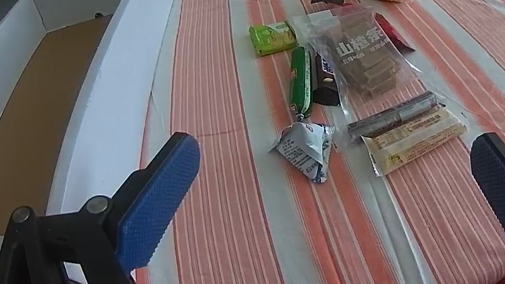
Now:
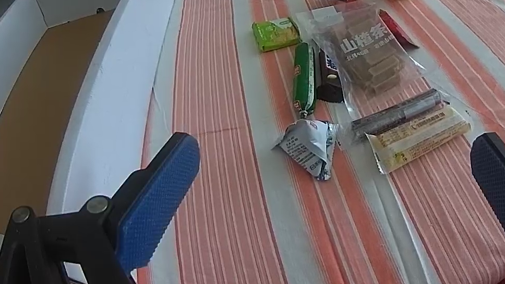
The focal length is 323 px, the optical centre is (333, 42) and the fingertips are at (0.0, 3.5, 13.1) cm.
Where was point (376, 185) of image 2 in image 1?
[373, 186]
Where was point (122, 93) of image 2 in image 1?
[119, 96]
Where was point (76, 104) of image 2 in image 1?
[76, 107]
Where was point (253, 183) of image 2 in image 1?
[250, 184]
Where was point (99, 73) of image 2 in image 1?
[98, 77]
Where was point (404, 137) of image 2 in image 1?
[399, 139]
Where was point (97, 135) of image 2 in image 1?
[96, 138]
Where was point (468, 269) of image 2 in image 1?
[464, 270]
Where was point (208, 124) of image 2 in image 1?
[206, 126]
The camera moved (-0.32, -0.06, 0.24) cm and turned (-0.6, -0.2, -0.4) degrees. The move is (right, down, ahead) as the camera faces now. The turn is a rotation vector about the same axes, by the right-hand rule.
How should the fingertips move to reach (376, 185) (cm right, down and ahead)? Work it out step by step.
Match in image 1: (373, 186)
Lens distortion: too large to triangulate
Estimated depth ≈ 24.8 cm
Right of the camera ≈ 3.6 cm
Down from the camera ≈ 11.8 cm
Offset = (right, down, depth) − fingertips = (3.6, 11.8, 24.8) − (0.0, 3.5, 13.1) = (3.6, 8.3, 11.7) cm
Is that point where the fingertips would close? no
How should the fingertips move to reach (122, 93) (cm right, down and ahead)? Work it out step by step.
Match in image 1: (119, 96)
Lens distortion: too large to triangulate
Estimated depth ≈ 25.6 cm
Right of the camera ≈ -20.0 cm
Down from the camera ≈ 4.8 cm
Offset = (right, down, depth) − fingertips = (-20.0, 4.8, 25.6) − (0.0, 3.5, 13.1) = (-20.0, 1.3, 12.5) cm
Is that point where the fingertips would close? no
